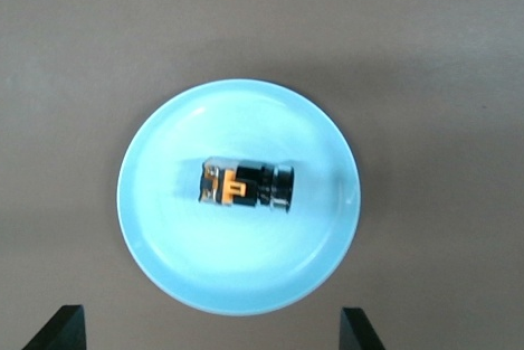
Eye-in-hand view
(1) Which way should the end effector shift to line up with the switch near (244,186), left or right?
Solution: Easy: right.
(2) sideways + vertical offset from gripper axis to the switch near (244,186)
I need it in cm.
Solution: Go 1.3 cm right and 3.6 cm up.
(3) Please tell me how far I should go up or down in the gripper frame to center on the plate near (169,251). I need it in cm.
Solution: It's 2.2 cm down.
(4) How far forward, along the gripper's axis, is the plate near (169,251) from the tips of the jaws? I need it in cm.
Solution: It's 18.4 cm.
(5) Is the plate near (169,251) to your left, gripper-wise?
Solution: yes
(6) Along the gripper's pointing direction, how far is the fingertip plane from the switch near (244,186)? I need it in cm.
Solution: Approximately 14.5 cm.
